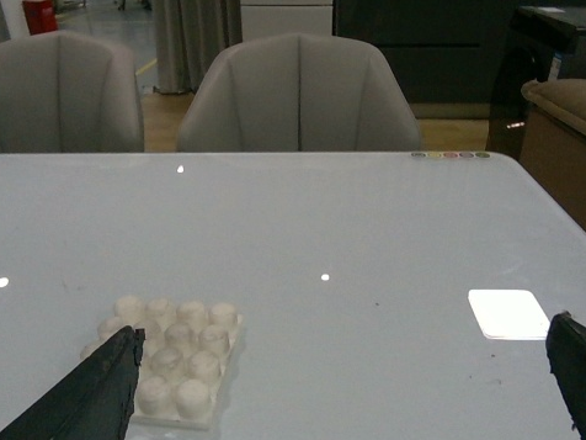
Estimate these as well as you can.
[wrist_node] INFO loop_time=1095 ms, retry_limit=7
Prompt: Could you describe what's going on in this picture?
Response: A pale, glossy table holds a translucent tray with rounded bumps on the left and a flat white rectangular item on the right. Grey upholstered chairs stand along the far side, with a curtain and dark furniture or appliances behind them. Two dark gripper fingers reach in from the lower corners.

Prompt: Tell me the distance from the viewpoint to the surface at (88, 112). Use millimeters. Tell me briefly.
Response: About 1014 mm from the camera.

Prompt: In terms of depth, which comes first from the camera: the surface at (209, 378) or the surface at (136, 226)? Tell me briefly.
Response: The surface at (209, 378) is closest.

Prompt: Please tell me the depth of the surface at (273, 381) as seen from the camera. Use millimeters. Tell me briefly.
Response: It's roughly 432 mm from the lens.

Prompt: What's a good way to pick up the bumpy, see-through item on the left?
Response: Grip it gently by its opposite edges and keep it level as you lift, in case it is fragile or holding something.

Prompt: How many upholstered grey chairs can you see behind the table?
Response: Two

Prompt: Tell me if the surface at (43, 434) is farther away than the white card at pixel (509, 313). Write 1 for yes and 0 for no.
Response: 0

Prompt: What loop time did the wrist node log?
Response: 1095 ms

